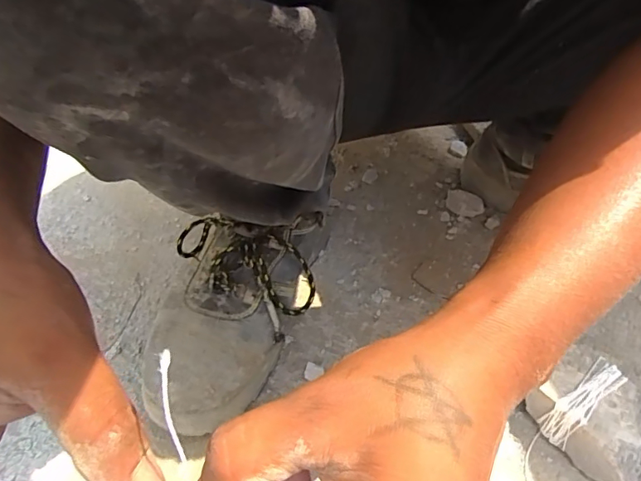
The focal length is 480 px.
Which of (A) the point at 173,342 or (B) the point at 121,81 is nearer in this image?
(B) the point at 121,81

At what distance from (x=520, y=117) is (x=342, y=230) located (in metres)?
0.208

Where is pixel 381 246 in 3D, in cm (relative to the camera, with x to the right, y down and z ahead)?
(6.6, 0.8, 50.6)

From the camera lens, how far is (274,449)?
0.452ft

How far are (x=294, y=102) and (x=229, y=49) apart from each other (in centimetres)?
4.0

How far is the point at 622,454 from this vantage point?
0.318 m

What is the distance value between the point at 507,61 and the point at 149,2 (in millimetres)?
286

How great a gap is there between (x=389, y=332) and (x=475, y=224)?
17.7 centimetres

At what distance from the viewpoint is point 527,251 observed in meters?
0.176

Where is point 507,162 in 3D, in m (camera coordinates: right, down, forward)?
(0.194, -0.080, 0.493)

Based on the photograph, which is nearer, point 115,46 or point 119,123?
point 115,46

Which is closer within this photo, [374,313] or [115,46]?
[115,46]

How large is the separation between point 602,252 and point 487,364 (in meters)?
0.062

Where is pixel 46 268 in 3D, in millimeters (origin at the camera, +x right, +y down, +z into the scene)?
(-94, 10, 166)

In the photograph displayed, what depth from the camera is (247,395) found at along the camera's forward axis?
37.5cm

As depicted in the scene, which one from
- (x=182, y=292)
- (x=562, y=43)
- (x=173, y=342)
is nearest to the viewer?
(x=562, y=43)

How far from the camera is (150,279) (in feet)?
1.600

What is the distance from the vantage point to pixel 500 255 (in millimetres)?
184

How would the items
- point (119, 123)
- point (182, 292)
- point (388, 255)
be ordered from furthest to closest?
1. point (388, 255)
2. point (182, 292)
3. point (119, 123)

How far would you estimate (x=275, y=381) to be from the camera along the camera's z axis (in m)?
0.400

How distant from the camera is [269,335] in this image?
0.382 meters

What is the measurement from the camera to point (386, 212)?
544 mm

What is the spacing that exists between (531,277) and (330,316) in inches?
11.57
